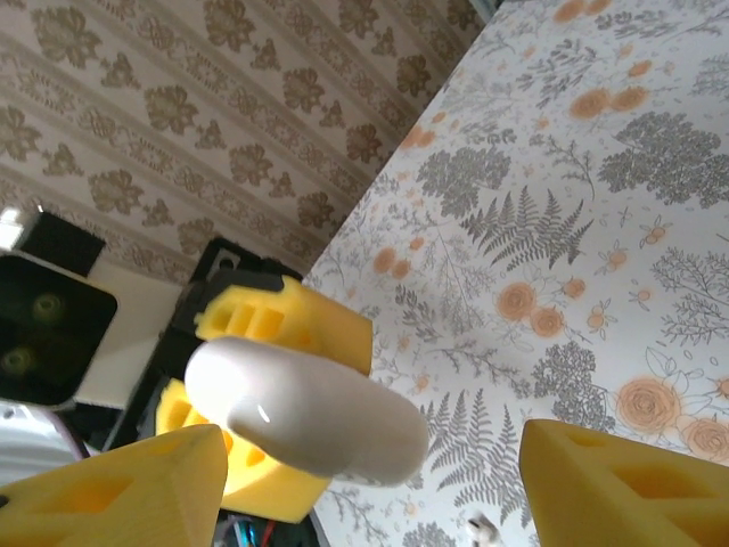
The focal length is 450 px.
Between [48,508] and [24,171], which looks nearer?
[48,508]

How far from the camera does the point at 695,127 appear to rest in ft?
1.289

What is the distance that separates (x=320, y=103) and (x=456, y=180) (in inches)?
10.70

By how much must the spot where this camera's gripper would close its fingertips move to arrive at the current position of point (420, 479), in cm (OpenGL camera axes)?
(5.0, -16.3, -33.3)

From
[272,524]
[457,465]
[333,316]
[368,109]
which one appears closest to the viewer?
[333,316]

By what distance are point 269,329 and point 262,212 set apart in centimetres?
63.2

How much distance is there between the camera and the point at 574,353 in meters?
0.379

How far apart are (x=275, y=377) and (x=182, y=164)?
63.7 cm

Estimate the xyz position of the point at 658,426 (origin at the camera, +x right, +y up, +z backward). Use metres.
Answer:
(0.209, -0.110, -0.315)

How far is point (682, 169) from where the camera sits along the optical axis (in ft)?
1.261

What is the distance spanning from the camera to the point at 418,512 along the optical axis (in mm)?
413

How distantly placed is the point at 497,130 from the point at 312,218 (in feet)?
1.144

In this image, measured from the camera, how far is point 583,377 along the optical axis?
36.5cm

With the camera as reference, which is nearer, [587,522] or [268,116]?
[587,522]

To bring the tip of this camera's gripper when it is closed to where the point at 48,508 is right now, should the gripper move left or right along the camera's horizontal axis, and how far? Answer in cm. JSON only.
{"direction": "left", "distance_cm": 4.7}

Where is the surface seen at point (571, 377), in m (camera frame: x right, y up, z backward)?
(0.171, -0.088, -0.372)

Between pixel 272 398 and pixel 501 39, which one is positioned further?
pixel 501 39

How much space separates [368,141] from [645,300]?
532 millimetres

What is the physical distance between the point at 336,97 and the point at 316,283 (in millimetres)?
300

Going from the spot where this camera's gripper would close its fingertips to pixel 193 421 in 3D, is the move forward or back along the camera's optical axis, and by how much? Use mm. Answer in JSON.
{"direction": "forward", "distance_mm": 44}

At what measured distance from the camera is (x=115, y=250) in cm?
65.8

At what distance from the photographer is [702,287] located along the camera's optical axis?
33.4cm

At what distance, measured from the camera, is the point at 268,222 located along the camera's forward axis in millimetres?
750

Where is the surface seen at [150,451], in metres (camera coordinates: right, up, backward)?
(-0.038, -0.031, -0.078)

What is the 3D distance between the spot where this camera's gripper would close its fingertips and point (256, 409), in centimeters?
2.6

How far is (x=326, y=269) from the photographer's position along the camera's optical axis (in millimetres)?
704

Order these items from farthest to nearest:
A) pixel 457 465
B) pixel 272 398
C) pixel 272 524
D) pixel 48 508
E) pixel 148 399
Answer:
pixel 272 524 > pixel 457 465 > pixel 148 399 > pixel 272 398 > pixel 48 508
